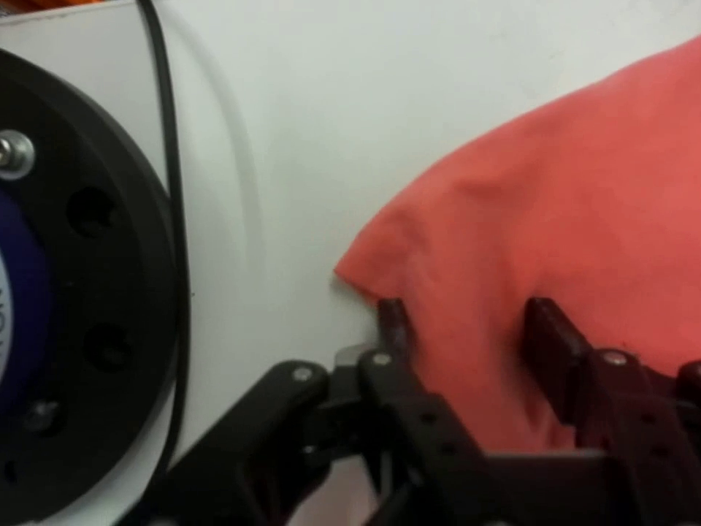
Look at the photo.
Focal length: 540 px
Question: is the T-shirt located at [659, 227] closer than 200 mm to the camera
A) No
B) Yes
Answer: B) Yes

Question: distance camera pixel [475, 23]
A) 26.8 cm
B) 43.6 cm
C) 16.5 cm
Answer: C) 16.5 cm

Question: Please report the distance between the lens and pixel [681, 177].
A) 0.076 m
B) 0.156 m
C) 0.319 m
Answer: B) 0.156 m

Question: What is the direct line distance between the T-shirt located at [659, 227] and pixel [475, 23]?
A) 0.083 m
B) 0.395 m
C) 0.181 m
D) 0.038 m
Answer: A) 0.083 m

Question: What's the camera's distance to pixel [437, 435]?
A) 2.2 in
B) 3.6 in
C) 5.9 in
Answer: B) 3.6 in

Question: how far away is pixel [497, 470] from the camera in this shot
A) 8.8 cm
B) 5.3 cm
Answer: A) 8.8 cm

